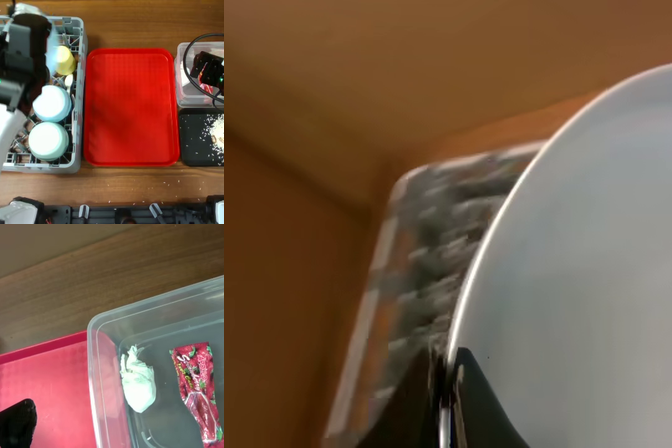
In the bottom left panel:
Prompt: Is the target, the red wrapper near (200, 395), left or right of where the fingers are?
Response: Right, that's it.

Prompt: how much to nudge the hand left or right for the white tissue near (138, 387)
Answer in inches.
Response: Roughly 0.3 inches right for the white tissue near (138, 387).

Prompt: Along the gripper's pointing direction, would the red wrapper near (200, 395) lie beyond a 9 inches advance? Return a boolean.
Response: false

